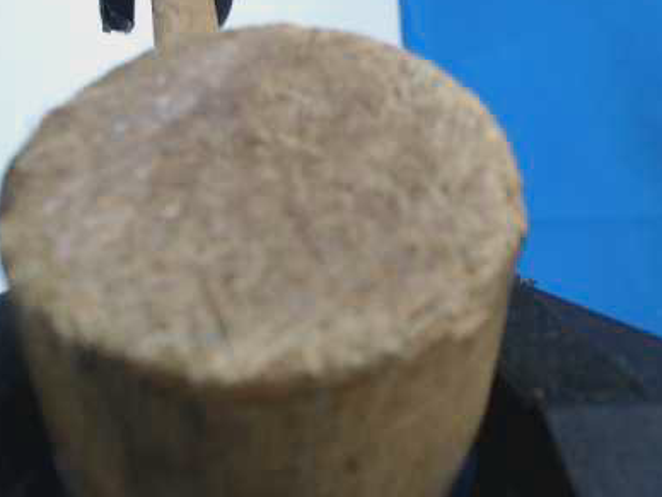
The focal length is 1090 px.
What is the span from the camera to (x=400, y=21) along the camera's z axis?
50.5 cm

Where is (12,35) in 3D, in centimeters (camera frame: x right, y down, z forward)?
(-15.4, -10.3, 51.5)

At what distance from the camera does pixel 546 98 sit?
475 mm

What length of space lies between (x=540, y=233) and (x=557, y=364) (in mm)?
314

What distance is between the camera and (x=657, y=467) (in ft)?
0.336

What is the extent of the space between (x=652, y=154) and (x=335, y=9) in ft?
0.532

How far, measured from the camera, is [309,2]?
519 millimetres

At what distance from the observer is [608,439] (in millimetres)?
106

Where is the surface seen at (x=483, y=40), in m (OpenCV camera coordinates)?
(0.070, -0.096, 0.501)

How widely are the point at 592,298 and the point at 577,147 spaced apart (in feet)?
1.108

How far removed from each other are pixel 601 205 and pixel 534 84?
0.243 ft

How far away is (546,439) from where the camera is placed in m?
0.103

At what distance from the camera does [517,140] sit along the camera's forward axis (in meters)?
0.459

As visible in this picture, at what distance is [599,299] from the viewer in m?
0.127

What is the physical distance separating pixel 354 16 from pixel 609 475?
0.430 metres

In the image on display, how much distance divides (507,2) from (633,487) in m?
0.445

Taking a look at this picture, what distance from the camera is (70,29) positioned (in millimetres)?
515

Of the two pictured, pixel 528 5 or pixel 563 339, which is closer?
pixel 563 339

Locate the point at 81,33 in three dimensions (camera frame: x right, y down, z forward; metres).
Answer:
(-0.120, -0.103, 0.513)
